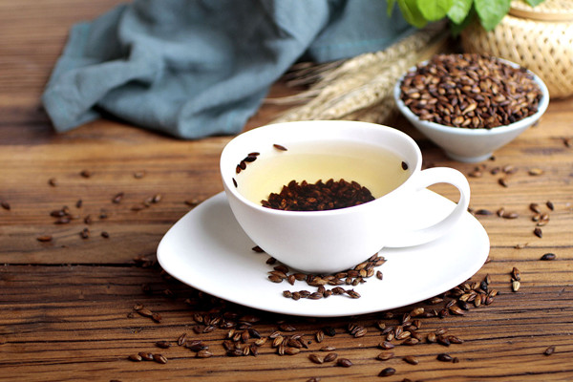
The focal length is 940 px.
> The pale yellow tea — how long is it? [cm] No need to be exact. Number only.
9
> Give me the range from the camera to the white saucer. [cm] No need to be exact. Number only.
46
> Judging true size rather than image size, which is larger, the white teacup or the white saucer?
white saucer
> wondering how long the bowl of roasted barley @ column 470, row 103 is
[cm] No need to be exact. Number only.
9
